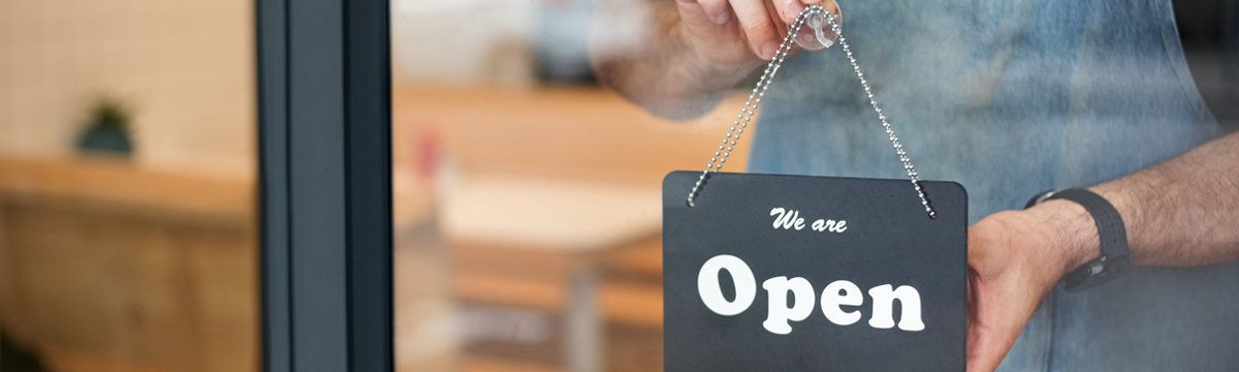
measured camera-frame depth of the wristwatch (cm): 73.0
